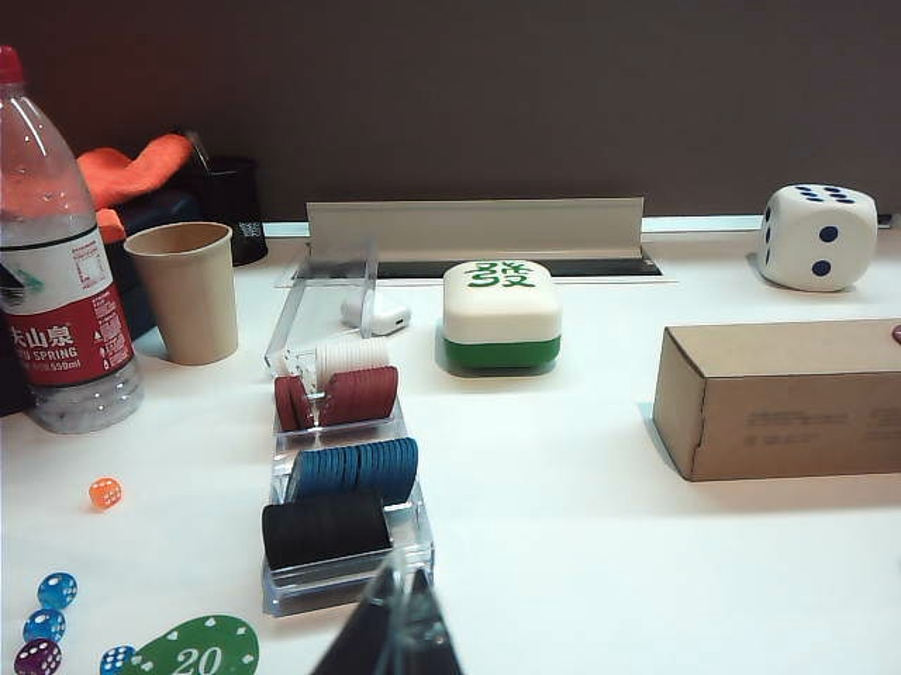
How far off are the gripper fingertips from the box at [758, 400], in cm? No need to be exact. Use a full sentence. The distance separating the box at [758, 400] from the fingertips is 30 cm.
Gripper needs to go left or right to reach the bottle at [61, 305]? Use a full sentence. In this image, the bottle at [61, 305] sits on the gripper's left.
How far forward of the tool tip is the bottle at [61, 305], along the tool axis, in cm? No need to be exact. Use a full sentence. Only counting the approach direction, the bottle at [61, 305] is forward of the fingertip plane by 27 cm.
